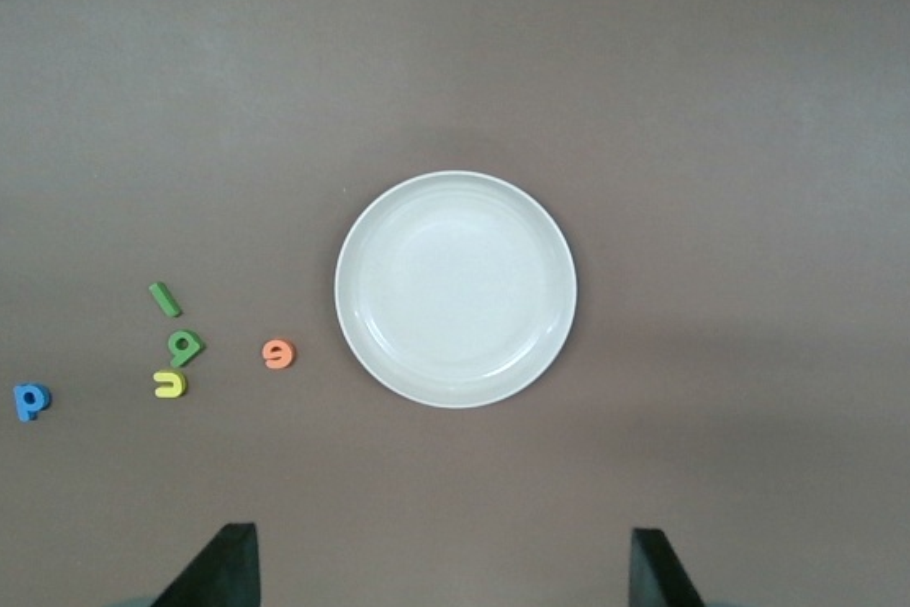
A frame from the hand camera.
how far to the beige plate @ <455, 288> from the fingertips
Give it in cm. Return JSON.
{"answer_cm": 38.6}
